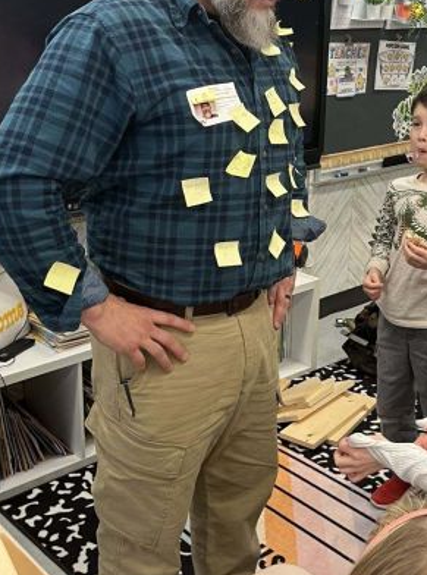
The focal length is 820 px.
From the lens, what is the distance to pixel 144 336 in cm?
145

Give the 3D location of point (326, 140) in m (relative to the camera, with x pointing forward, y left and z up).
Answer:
(3.66, -0.51, 0.67)

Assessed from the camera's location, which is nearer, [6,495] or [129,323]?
[129,323]

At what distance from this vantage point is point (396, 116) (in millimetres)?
3849

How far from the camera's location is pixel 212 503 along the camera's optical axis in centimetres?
179

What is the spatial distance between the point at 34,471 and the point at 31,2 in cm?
146

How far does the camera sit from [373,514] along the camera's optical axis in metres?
2.51

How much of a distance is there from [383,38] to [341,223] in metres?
0.89

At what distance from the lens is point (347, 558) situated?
7.71 feet

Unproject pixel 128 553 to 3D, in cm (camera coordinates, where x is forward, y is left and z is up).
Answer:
(163, 16, -52)

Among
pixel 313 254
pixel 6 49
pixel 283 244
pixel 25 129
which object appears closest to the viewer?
pixel 25 129

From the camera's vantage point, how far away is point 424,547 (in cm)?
77

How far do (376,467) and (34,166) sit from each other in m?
0.81

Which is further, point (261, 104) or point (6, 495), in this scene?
point (6, 495)

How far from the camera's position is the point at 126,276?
1505 millimetres

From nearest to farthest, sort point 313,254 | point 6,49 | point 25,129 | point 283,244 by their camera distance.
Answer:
point 25,129, point 283,244, point 6,49, point 313,254

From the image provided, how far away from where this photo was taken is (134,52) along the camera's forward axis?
1.35m

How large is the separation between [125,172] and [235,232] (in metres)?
0.23

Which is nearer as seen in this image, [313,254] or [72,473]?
[72,473]

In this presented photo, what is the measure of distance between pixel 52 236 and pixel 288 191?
0.51 metres

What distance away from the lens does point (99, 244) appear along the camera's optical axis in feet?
5.00

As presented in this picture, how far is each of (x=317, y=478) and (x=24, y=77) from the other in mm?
1581

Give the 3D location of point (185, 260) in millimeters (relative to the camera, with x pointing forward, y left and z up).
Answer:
(1470, 49, 49)
